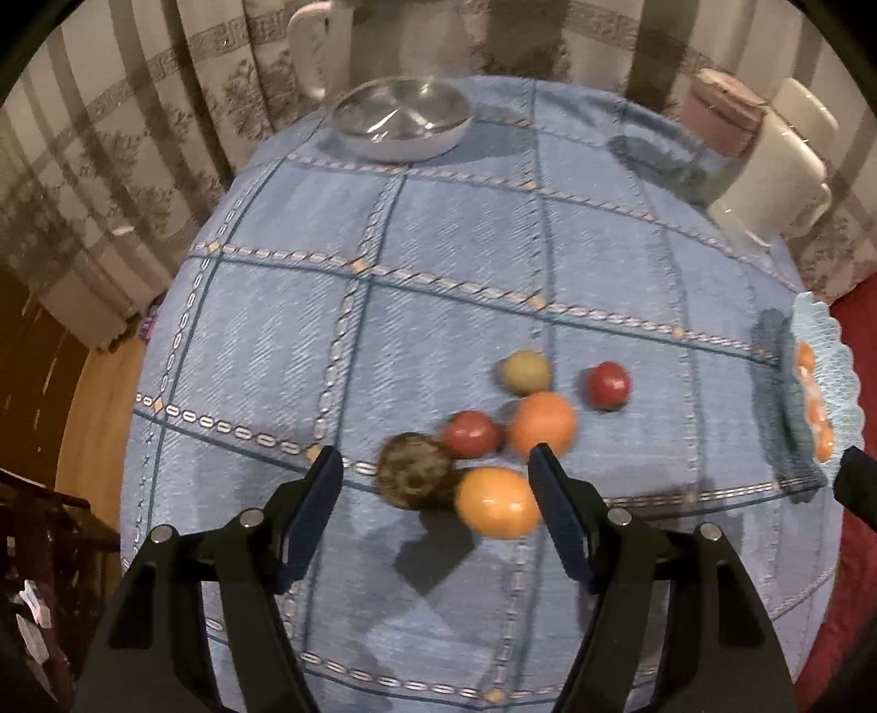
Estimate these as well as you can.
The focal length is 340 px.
**Not the length, the width: how wide is the small red fruit at pixel (472,434) in centimetres?**
Around 2.9 centimeters.

**Estimate the distance that separates the yellow-orange fruit at pixel (496,502) and the yellow-green fruit at pixel (525,372). Answer in centimetres.**
Around 7.5 centimeters.

